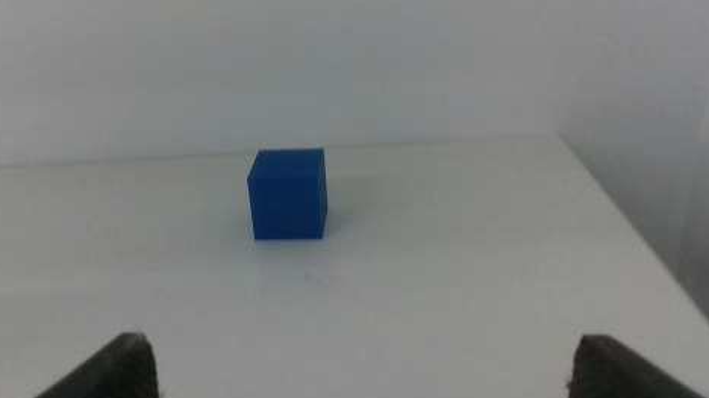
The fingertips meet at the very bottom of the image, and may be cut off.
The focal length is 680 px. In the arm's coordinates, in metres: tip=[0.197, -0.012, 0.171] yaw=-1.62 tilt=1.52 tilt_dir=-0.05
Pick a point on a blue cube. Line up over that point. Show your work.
Blue cube: pixel (287, 194)
Where the gripper would land: below the image
Gap right in the image ≈ -0.044 m
Gap up in the image ≈ 0.343 m
Image right, in the arm's axes = (cos(yaw), sin(yaw)) = (cos(-1.62), sin(-1.62)) = (-0.049, -0.999)
Image up, in the arm's axes = (-sin(yaw), cos(yaw)) = (0.999, -0.049)
Move = gap right * image right + gap up * image up = -0.044 * (-0.049, -0.999) + 0.343 * (0.999, -0.049) = (0.345, 0.027) m
Target = tip + move = (0.197, -0.012) + (0.345, 0.027) = (0.542, 0.015) m
Distance to move = sqrt(0.345^2 + 0.027^2) = 0.346 m
Lined up before moving (within 0.02 m)? 0.346 >= 0.02, so no
